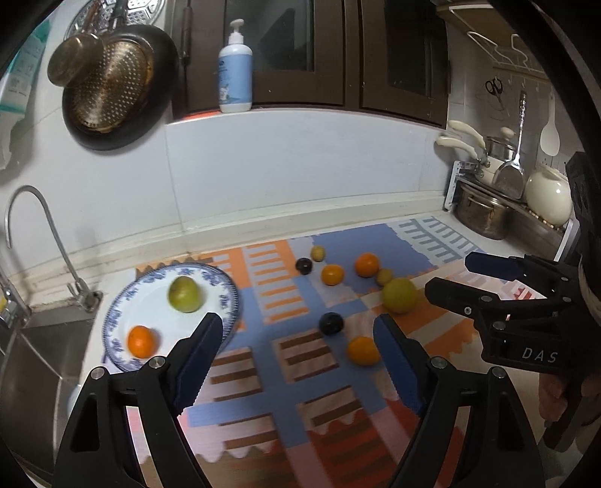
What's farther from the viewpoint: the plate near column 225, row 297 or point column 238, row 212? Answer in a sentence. Of the plate near column 225, row 297 and point column 238, row 212, the one farther from the camera is point column 238, row 212.
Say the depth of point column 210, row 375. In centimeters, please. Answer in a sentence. The distance from the camera to point column 210, row 375 is 21.9 centimeters.
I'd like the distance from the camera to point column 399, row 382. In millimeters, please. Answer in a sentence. Relative to the camera, point column 399, row 382 sits at a depth of 74 millimeters.
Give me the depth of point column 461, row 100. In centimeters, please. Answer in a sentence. Measured from the camera, point column 461, row 100 is 45.4 centimeters away.
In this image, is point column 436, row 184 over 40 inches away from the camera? no
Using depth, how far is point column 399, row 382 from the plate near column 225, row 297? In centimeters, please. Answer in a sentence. The distance of point column 399, row 382 from the plate near column 225, row 297 is about 27.5 centimeters.
